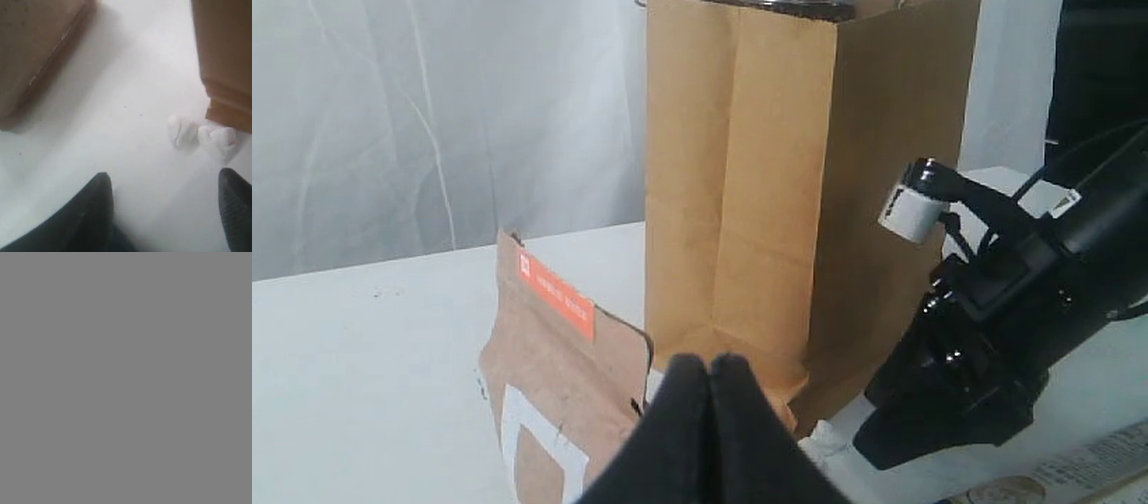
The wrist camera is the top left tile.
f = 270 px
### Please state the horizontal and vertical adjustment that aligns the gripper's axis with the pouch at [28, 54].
Left: 0.088 metres, up: 0.051 metres.

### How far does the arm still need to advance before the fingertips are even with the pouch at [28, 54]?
Approx. 0.086 metres.

